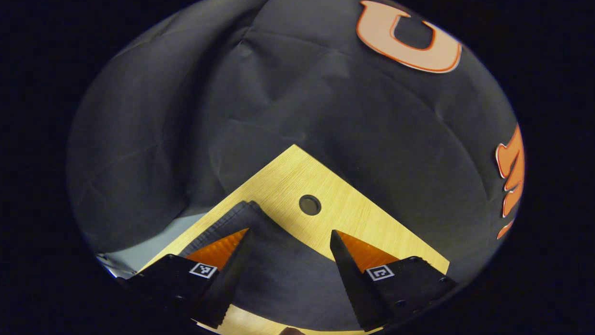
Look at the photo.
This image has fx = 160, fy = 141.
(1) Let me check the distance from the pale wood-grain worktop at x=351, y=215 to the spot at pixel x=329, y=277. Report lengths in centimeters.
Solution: About 19.4 cm.
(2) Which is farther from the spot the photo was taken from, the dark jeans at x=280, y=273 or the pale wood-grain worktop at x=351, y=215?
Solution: The pale wood-grain worktop.
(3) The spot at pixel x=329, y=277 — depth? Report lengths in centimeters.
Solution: About 24.3 cm.
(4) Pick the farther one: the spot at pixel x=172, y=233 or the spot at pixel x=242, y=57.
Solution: The spot at pixel x=172, y=233.
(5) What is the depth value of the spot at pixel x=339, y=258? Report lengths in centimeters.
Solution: About 11.2 cm.
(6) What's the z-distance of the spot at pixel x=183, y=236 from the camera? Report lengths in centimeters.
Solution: About 19.7 cm.
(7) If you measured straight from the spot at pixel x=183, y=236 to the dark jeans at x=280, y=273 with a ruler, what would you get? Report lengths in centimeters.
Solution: About 19.9 cm.
